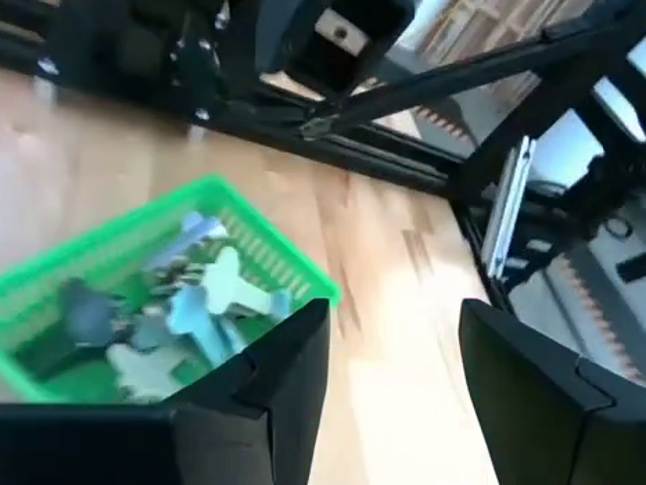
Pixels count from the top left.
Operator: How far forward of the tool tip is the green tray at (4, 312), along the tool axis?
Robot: Approx. 6.6 centimeters.
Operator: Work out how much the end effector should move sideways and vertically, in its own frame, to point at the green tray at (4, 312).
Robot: It's 15.4 centimeters left and 3.6 centimeters down.
